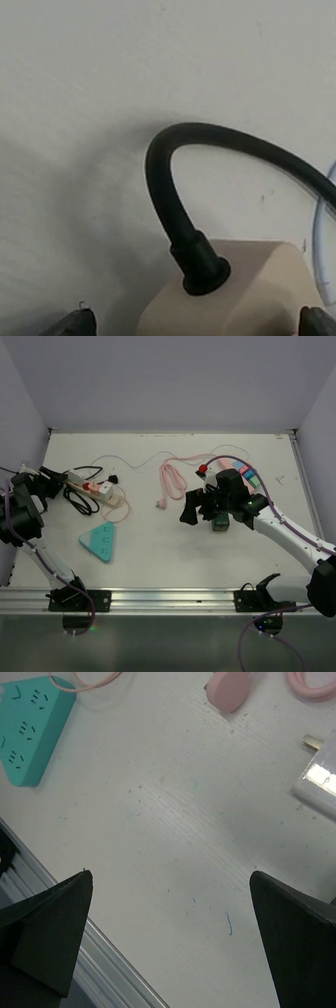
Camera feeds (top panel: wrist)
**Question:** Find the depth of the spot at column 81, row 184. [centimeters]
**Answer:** 15.9 cm or so.

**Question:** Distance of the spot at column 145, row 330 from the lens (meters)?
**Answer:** Approximately 0.135 m.

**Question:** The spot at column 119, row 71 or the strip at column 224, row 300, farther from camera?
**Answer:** Farther: the spot at column 119, row 71

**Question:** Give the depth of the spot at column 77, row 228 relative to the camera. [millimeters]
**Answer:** Estimated at 156 mm.

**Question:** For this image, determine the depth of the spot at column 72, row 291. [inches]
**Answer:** 6.0 in.

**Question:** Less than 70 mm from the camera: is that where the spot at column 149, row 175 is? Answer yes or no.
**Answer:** no

